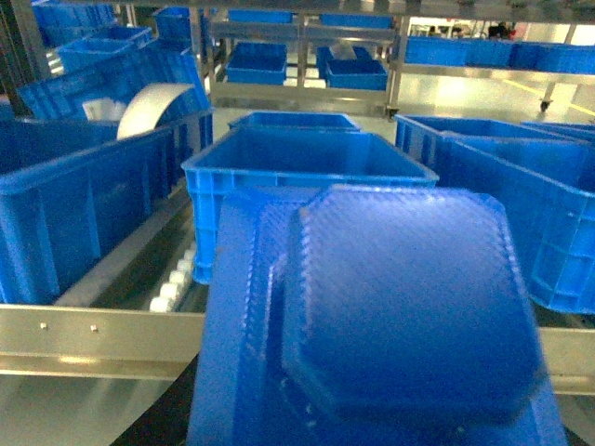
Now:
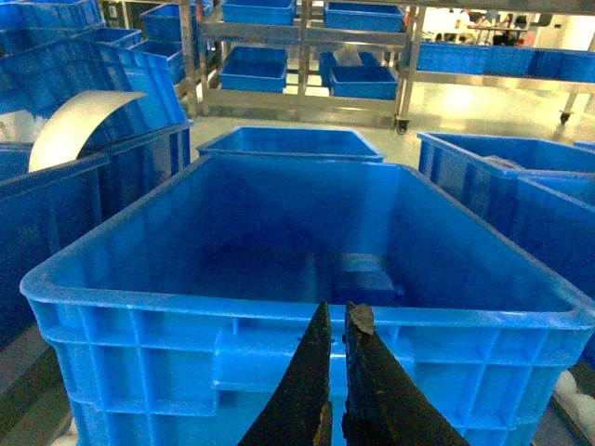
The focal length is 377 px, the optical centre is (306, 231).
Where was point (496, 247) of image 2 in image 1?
[410, 165]
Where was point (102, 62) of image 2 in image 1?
[160, 63]
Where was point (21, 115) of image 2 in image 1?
[105, 101]
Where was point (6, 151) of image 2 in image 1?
[99, 126]
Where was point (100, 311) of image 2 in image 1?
[218, 176]
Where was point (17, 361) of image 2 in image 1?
[141, 238]
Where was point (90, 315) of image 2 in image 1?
[212, 178]
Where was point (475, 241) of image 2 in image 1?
[403, 166]
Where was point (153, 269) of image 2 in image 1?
hidden
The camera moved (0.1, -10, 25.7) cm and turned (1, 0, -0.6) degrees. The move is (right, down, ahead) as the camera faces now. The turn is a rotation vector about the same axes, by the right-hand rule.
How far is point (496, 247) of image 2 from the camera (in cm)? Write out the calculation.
In image 1: (410, 165)
Lens distortion: small
Corrected for the turn = (410, 165) rotated by (-1, 0, 0.6) degrees = (410, 173)
Parallax in x = 410 - 496 = -86 px
Pixels from centre = 410 - 306 = 104 px
Depth = (focal length · move right - pixels from centre · move ahead) / parallax = (377 · 0.1 - 104 · 25.7) / (-86) = (37.7 - 2672.8) / (-86) = -2635.1 / (-86) = 30.6 cm
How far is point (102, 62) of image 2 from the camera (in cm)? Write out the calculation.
In image 1: (160, 63)
Lens distortion: small
Corrected for the turn = (160, 63) rotated by (-1, 0, 0.6) degrees = (163, 69)
Parallax in x = 163 - 102 = 61 px
Pixels from centre = 163 - 306 = -143 px
Depth = (focal length · move right - pixels from centre · move ahead) / parallax = (377 · 0.1 - (-143) · 25.7) / 61 = (37.7 - (-3675.1)) / 61 = 3712.8 / 61 = 60.9 cm
